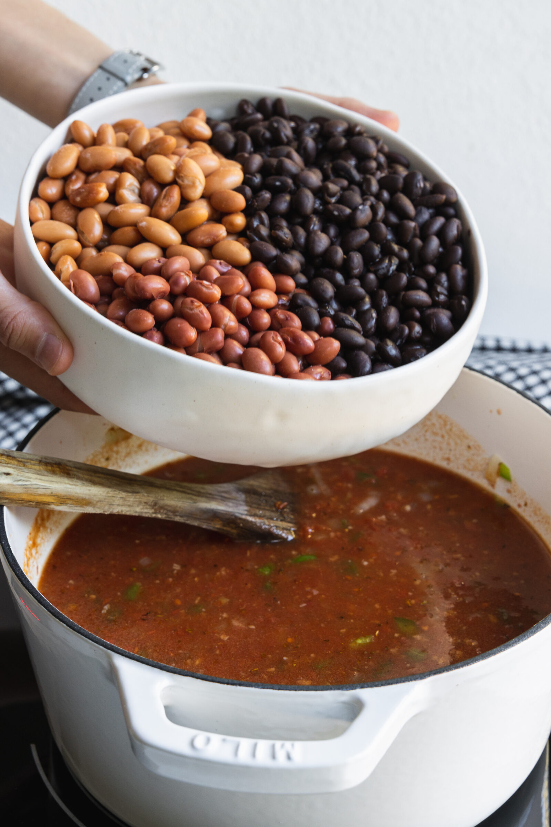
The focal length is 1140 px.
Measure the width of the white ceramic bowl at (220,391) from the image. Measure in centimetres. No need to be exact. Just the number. 19
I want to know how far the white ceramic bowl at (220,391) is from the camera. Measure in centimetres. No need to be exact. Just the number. 47
